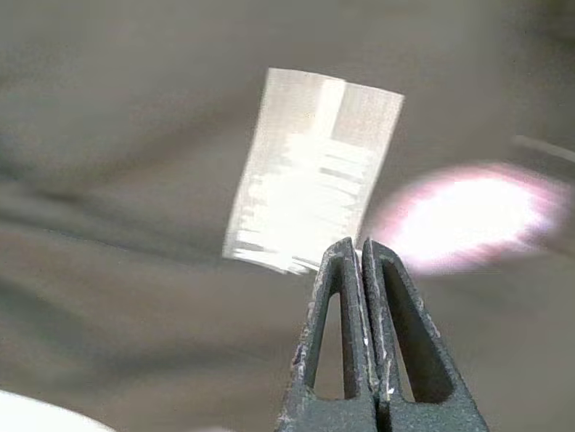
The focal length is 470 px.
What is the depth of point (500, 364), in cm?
20.1
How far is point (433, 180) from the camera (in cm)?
20.0
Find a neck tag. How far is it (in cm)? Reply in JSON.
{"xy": [311, 170], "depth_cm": 20.6}
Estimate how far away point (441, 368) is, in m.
0.088
